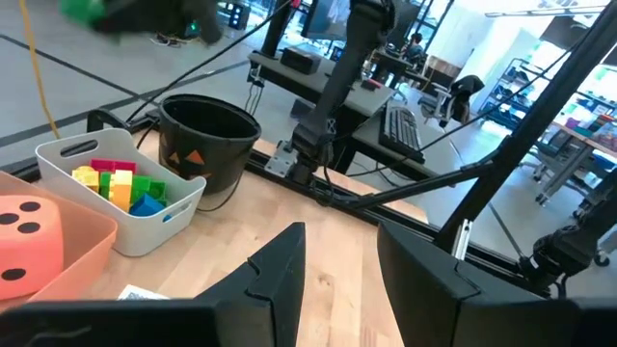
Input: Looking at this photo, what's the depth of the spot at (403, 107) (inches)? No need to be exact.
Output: Estimated at 56 in.
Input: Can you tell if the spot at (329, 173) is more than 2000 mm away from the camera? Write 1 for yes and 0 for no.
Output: 0
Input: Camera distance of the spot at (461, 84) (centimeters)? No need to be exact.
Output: Its depth is about 422 cm.
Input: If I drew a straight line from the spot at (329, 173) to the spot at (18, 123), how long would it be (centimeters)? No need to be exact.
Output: Best guess: 203 cm.
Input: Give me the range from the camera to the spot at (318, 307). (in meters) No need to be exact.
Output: The spot at (318, 307) sits about 0.46 m away.
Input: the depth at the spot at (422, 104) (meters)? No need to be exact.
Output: Its depth is about 4.58 m.
